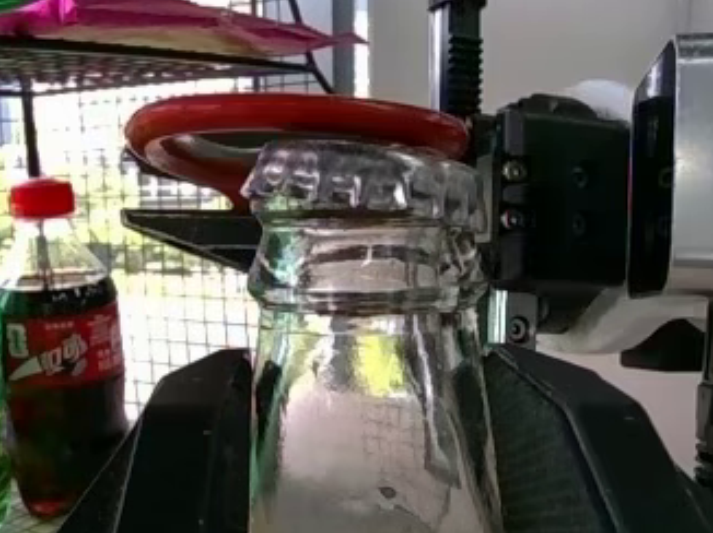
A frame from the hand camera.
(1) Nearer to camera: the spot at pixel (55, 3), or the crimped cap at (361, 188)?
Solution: crimped cap at (361, 188)
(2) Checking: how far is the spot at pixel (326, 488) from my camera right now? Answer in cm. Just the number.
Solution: 9.3
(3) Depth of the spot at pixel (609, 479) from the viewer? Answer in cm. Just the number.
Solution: 7.4
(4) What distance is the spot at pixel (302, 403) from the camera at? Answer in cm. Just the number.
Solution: 9.6
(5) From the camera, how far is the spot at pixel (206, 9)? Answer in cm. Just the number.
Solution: 25.5
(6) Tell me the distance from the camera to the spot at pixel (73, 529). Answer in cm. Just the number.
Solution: 6.9
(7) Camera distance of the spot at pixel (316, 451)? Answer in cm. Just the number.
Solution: 9.4
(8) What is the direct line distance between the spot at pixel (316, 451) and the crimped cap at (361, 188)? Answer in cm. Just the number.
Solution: 2.9
